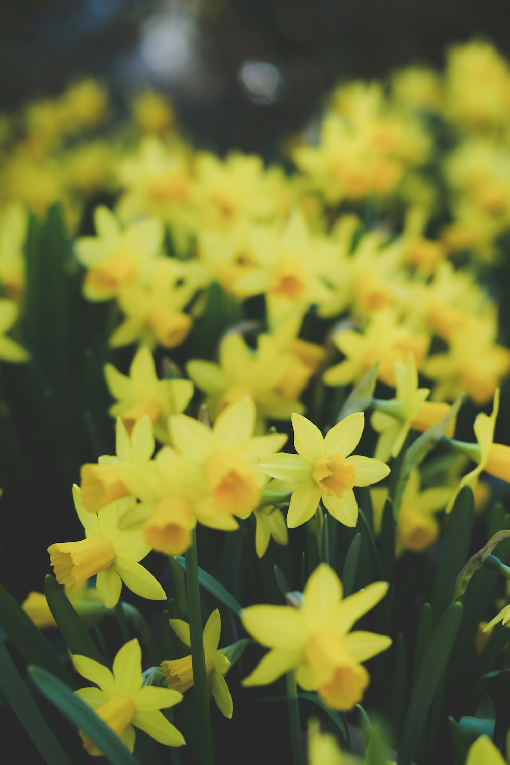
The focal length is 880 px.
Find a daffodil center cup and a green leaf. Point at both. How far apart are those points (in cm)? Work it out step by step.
Daffodil center cup: pixel (112, 719), depth ~ 34.1 cm
Green leaf: pixel (453, 550), depth ~ 40.8 cm
Gap across the image ~ 15.6 cm
Depth gap = 40.8 - 34.1 = 6.7 cm
Distance = sqrt(gap across the image**2 + depth gap**2) = sqrt(15.6**2 + 6.7**2) = 17.0 cm
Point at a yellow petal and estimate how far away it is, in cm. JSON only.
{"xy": [275, 626], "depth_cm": 30.4}
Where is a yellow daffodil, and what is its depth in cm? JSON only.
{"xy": [319, 640], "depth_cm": 30.6}
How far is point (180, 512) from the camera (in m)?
0.32
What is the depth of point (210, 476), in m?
0.32
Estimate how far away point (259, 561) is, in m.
0.40
